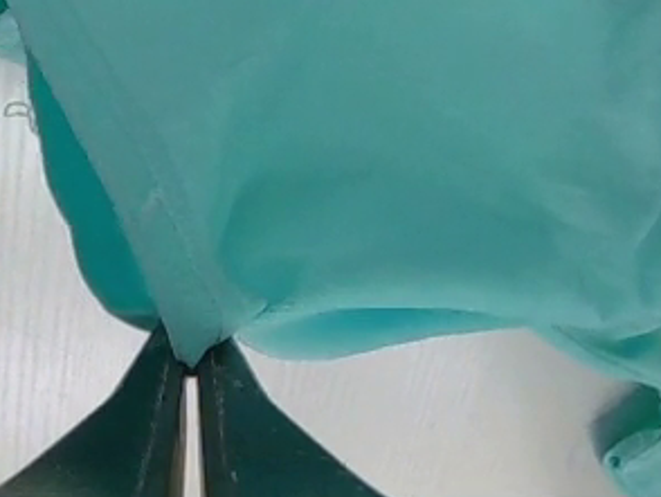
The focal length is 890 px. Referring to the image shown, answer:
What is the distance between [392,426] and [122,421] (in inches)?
11.58

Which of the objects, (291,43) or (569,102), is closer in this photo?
(291,43)

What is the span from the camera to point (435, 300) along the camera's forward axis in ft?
0.866

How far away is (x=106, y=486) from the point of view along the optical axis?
0.079 meters

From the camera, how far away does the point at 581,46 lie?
306 millimetres

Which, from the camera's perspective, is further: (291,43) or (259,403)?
(291,43)

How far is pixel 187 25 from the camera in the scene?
0.770 ft

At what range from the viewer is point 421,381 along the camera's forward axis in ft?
1.225

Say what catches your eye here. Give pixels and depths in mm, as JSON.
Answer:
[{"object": "cloth", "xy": [444, 23], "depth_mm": 281}]

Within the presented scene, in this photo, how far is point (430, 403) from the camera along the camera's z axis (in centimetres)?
38.4

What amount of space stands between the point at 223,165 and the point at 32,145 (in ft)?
0.197

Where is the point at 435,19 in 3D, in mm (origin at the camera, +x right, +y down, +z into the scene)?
(31, -71, 279)

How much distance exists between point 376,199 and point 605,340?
0.554 ft

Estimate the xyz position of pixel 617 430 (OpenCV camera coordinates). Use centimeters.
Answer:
(13.7, 8.8, 45.1)

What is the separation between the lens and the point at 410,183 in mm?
278

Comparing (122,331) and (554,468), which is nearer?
(122,331)

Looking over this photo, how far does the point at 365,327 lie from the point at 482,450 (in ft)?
0.626

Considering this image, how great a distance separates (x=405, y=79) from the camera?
0.281 metres
